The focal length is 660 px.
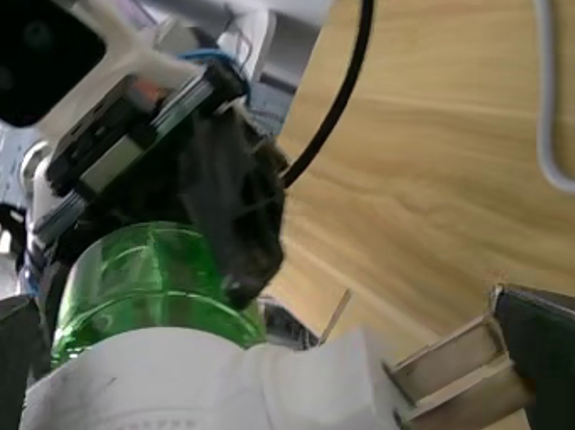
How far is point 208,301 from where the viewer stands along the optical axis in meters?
0.136

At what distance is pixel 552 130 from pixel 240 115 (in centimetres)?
26.4

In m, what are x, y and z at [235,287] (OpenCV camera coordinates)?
(-0.011, 0.015, 0.137)

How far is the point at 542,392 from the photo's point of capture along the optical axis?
0.090 metres

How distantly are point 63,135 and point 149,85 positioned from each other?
0.031 meters

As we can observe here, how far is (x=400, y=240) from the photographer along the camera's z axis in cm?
48.2

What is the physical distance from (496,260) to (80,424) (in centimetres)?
33.7

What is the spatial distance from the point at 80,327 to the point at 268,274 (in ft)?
0.138

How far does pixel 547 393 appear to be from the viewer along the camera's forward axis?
0.291 ft

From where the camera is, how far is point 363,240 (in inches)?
20.69

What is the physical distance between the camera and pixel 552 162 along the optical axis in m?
0.373

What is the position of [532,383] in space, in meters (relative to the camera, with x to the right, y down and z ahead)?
(0.034, 0.024, 0.095)

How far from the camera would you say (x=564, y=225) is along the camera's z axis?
0.357 meters

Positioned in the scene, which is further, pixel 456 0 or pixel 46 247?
pixel 456 0

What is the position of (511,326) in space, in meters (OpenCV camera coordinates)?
(0.032, 0.016, 0.097)

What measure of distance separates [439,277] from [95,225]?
283mm

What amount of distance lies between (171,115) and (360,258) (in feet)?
1.164

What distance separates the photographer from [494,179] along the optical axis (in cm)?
41.3

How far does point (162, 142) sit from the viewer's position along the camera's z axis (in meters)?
0.186
